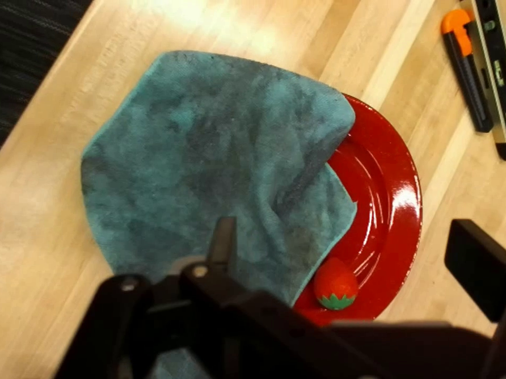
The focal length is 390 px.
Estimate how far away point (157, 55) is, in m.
0.346
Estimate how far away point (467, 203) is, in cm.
47.5
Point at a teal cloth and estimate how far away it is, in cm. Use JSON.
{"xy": [212, 148], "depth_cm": 33.8}
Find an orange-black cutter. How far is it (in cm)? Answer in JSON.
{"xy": [455, 37], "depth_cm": 43.9}
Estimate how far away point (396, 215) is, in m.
0.419
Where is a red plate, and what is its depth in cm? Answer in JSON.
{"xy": [371, 163], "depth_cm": 41.1}
